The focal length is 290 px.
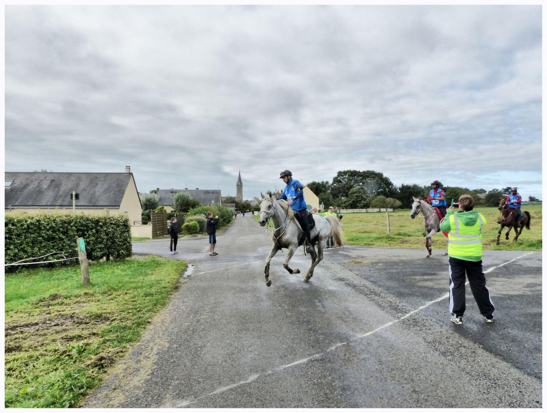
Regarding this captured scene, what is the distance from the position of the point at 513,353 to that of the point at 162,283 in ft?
24.3

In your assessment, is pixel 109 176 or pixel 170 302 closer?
pixel 170 302

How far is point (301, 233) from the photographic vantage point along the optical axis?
25.7 ft

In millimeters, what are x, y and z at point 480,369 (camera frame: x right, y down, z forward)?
(2349, 1846, 3314)

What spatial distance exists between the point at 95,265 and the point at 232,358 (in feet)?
31.6

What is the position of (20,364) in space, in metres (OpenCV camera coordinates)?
(-3.23, 2.02, 3.73)

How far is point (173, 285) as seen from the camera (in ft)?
25.7

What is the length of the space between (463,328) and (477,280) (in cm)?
80

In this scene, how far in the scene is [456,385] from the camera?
301 centimetres

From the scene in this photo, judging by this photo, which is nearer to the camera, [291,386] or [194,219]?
[291,386]

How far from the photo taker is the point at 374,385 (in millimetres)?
3053

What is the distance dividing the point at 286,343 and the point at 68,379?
264 centimetres

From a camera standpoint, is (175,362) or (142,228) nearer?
(175,362)

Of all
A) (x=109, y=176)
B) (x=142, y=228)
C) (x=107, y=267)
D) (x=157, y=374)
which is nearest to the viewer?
(x=157, y=374)

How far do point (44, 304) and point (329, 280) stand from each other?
262 inches

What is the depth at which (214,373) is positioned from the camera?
337 centimetres

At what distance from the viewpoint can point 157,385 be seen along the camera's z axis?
10.4ft

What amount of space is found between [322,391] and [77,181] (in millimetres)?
41866

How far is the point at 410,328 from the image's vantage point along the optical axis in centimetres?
454

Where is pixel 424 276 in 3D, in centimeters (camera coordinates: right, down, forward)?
(422, 194, 812)

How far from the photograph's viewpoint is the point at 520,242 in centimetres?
1436

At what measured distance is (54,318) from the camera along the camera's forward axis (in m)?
5.46

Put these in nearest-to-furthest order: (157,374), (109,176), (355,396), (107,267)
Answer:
(355,396) < (157,374) < (107,267) < (109,176)
